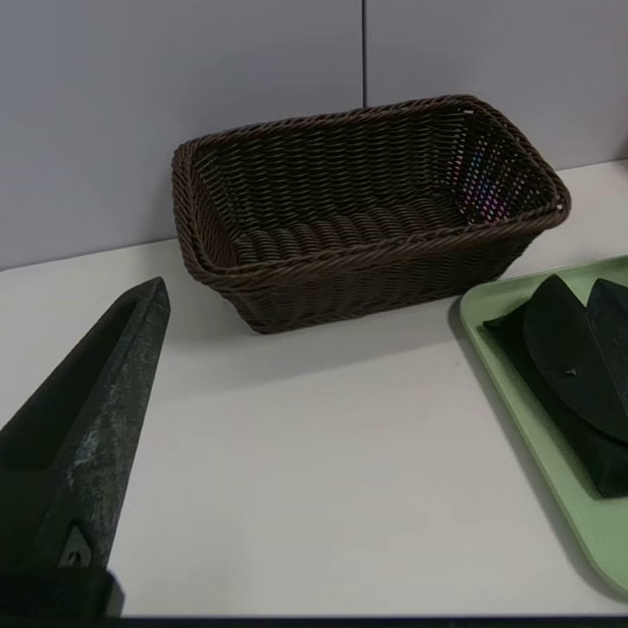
To keep the black pouch located at 544,338 in the shot while discarding one half, right or left, which half goes? Answer in JSON. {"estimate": "left"}
To slide the black pouch located at 544,338 toward the centre of the photo, which side of it should you push on, left or right? Answer in JSON. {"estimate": "right"}
